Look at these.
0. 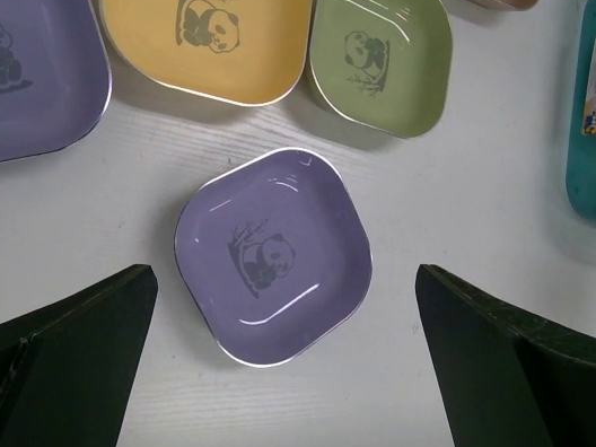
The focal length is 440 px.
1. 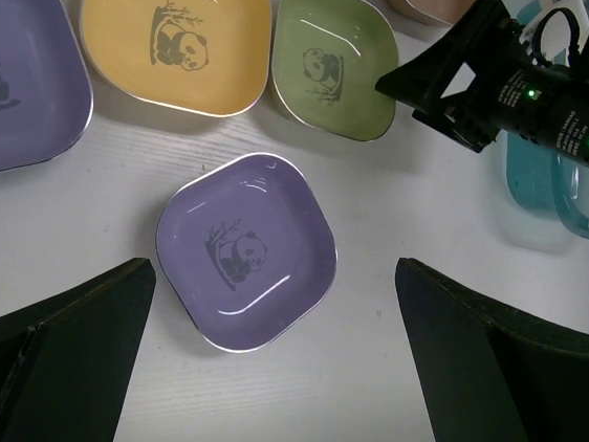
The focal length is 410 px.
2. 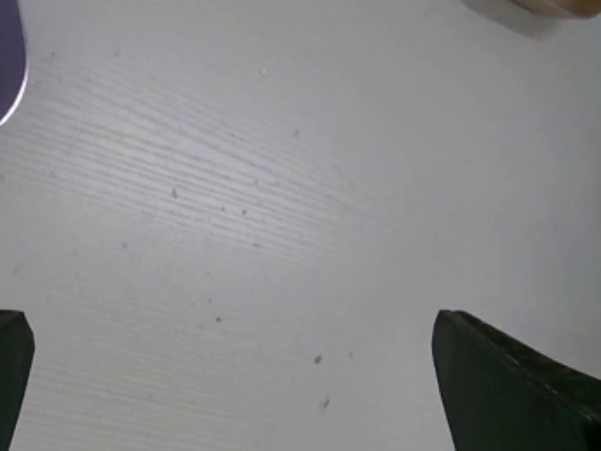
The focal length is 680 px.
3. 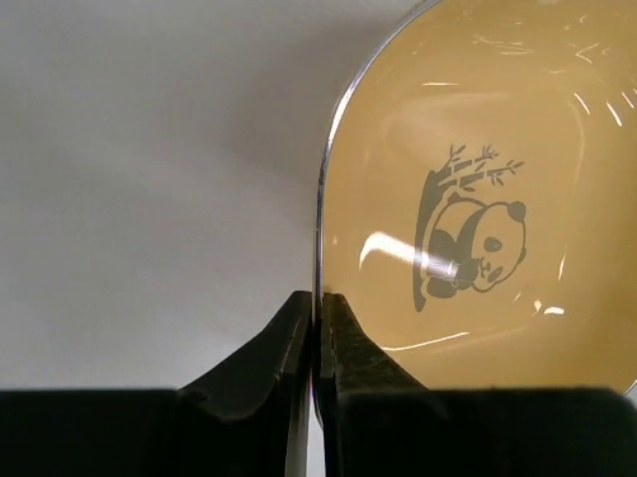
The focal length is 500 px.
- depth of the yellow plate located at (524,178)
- approx. 160 millimetres
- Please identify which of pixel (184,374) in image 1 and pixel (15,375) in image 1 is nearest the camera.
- pixel (15,375) in image 1
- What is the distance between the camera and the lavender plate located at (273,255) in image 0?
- approx. 347 millimetres
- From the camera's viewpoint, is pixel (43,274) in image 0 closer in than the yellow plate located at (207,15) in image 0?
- yes
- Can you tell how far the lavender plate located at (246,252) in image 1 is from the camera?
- approx. 354 millimetres
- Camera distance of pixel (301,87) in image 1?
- approx. 392 millimetres
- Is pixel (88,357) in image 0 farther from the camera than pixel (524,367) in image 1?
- yes
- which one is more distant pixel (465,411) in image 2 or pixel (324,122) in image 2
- pixel (324,122) in image 2
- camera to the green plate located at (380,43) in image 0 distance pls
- approx. 398 millimetres
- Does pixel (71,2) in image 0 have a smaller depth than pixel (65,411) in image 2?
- yes
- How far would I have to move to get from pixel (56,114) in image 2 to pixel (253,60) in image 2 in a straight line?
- approx. 120 millimetres
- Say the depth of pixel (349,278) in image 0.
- approx. 357 millimetres
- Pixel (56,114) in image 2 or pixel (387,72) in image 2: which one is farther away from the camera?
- pixel (387,72) in image 2
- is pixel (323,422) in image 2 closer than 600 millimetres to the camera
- yes
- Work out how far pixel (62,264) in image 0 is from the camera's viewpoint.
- approx. 282 millimetres
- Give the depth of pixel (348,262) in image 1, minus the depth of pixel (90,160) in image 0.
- 122 millimetres
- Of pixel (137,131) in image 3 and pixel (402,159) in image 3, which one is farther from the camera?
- pixel (137,131) in image 3
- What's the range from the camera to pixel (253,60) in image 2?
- approx. 394 millimetres
